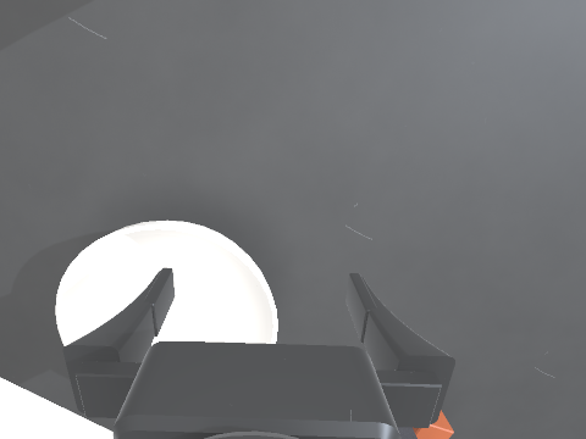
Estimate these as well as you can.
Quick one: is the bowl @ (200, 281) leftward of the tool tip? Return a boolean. True
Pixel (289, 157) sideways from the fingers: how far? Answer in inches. 0.8 inches to the right.
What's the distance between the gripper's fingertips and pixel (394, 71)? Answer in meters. ~0.164 meters.
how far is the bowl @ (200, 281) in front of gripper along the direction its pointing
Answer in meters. ~0.083 meters.
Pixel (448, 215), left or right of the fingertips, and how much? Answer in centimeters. 14.0 centimeters to the right.
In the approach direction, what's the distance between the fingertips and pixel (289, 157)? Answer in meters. ~0.092 meters.
